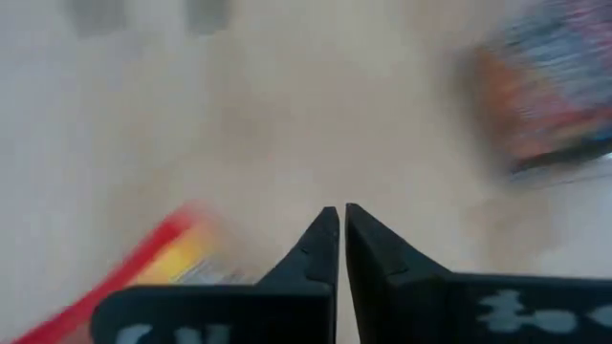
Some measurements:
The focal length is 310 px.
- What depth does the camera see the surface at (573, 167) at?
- 26.7 centimeters
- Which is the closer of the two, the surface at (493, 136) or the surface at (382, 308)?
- The surface at (382, 308)
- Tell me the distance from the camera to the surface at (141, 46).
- 24.0 centimeters
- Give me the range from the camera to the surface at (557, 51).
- 20.7 centimeters
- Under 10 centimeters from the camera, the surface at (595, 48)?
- No
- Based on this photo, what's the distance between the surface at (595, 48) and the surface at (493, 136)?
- 7.9 centimeters
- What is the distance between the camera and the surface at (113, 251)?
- 17.7 centimeters
